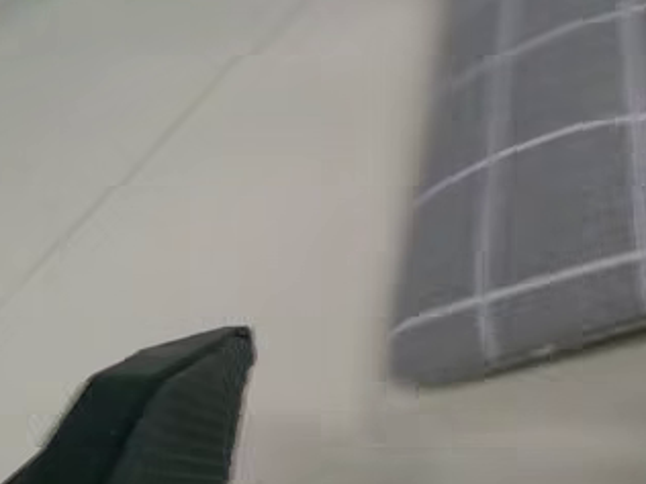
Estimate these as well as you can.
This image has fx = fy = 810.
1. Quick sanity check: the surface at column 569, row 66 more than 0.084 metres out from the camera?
Yes.
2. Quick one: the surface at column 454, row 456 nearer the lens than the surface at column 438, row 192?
Yes.
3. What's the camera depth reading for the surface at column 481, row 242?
Approx. 0.171 metres.
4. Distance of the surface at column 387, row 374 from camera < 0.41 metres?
Yes.
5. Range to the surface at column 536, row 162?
Approx. 0.176 metres.
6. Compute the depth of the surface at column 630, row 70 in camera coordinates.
Approx. 0.181 metres.
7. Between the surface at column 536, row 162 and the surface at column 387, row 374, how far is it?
Approx. 0.058 metres.
